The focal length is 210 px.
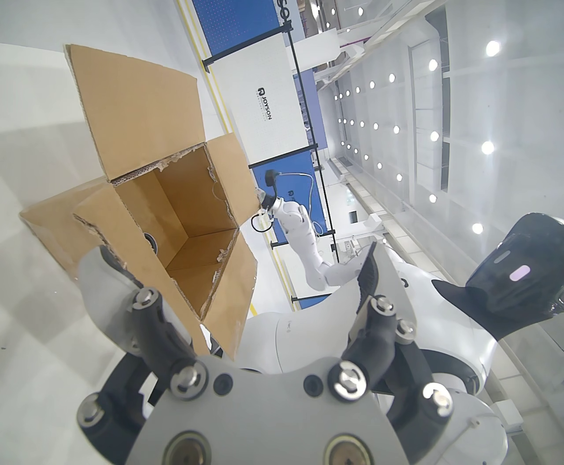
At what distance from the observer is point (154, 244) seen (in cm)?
38.0

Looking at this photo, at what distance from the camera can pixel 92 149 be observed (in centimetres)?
36.4

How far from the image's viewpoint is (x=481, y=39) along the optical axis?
3039 mm

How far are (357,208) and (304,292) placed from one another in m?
3.950

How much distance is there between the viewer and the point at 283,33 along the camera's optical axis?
91.14 inches

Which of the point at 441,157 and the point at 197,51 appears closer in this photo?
the point at 197,51

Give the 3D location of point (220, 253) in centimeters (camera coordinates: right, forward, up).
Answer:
(-11.1, 48.3, -3.9)

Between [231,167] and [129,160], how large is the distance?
1.121 ft

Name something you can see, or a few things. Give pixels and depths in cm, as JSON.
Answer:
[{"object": "white partition", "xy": [259, 101], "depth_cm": 273.0}]

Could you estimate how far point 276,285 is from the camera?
3.693 m

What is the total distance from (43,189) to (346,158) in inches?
322.19

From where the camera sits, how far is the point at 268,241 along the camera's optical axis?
386.3 cm

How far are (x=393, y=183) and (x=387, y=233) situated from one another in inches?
59.68

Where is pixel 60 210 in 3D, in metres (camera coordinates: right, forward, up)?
(-0.237, 0.226, 0.029)

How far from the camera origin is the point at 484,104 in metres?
3.407

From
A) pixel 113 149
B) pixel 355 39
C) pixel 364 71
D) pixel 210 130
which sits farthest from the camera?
pixel 364 71

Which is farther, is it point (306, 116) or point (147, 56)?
point (306, 116)

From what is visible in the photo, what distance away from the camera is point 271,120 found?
2839 millimetres
